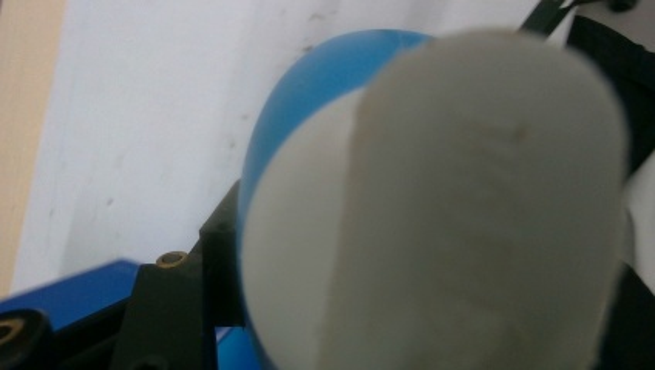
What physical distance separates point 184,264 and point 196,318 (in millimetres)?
18

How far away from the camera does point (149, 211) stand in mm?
357

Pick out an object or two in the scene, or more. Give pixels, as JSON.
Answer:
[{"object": "white cap", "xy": [464, 215]}]

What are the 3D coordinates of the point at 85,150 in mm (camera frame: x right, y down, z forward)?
(-261, -38, 359)

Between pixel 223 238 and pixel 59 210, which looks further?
pixel 59 210

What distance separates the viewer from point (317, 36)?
336 millimetres

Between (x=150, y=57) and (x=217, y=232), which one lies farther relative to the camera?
(x=150, y=57)

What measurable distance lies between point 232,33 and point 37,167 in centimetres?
26.0

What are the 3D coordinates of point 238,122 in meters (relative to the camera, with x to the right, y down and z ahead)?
(-0.092, -0.065, 0.345)

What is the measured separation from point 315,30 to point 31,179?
0.352 m

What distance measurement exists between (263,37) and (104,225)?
26.4cm

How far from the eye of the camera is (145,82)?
0.350 m

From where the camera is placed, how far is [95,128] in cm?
35.7

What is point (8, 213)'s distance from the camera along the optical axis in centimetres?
37.7

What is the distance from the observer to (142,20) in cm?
34.7

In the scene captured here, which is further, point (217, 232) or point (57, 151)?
point (57, 151)

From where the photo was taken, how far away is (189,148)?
35.0 cm

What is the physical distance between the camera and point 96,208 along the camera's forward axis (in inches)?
14.22
